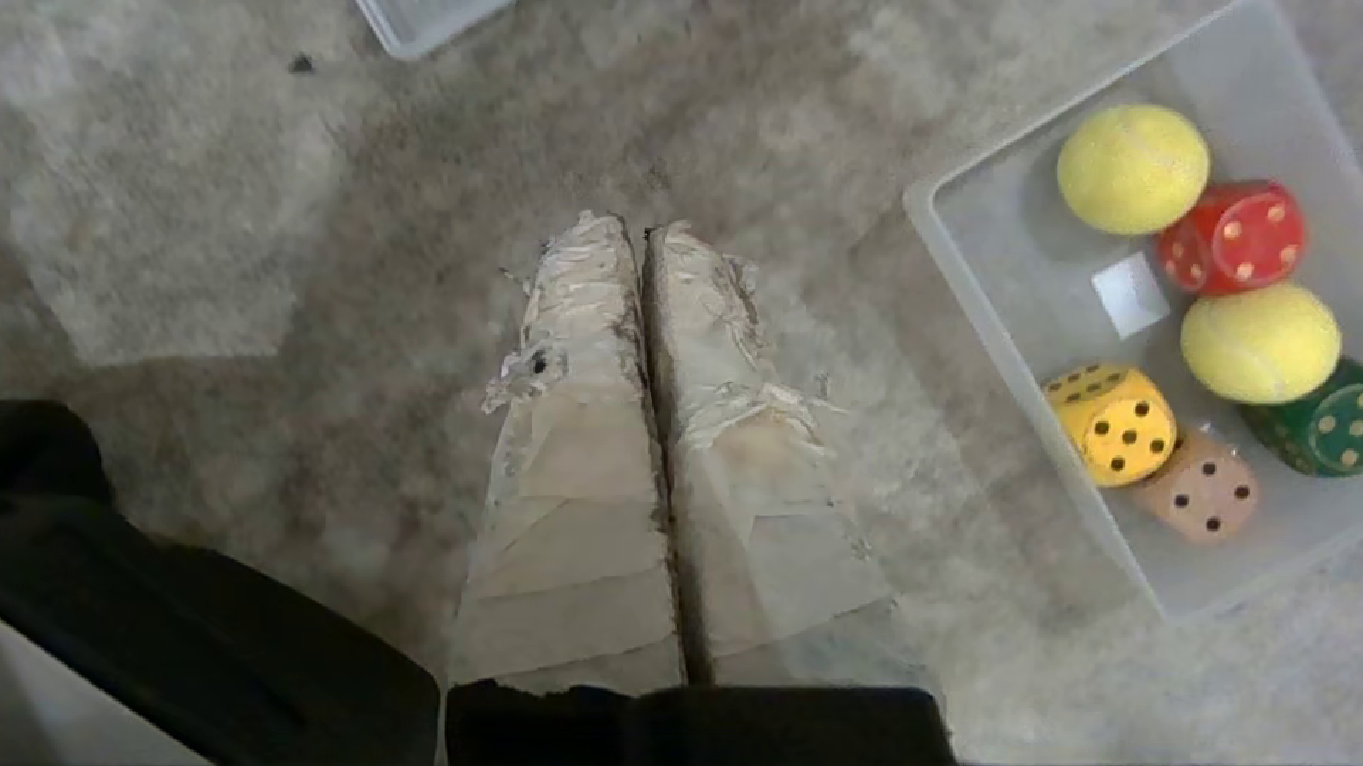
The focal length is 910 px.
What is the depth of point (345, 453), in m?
0.53
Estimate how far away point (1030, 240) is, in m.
0.49
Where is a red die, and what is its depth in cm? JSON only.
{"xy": [1234, 236], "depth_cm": 43.5}
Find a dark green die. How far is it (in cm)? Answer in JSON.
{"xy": [1332, 420], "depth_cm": 44.4}
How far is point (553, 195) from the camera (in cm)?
49.7
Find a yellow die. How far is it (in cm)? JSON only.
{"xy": [1114, 423], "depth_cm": 45.1}
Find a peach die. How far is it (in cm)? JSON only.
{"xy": [1203, 490], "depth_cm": 45.5}
